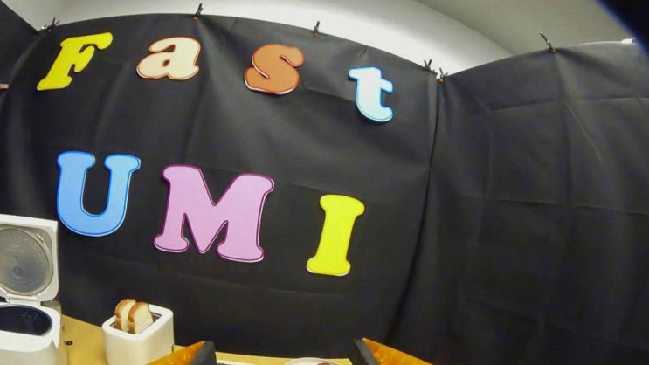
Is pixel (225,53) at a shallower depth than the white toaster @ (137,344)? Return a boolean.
False

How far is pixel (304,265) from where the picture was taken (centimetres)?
87.8

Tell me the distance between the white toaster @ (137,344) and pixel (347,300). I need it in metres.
0.700

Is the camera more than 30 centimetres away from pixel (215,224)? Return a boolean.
True

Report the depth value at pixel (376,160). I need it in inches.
40.5

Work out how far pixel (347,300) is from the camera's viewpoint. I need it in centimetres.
90.3

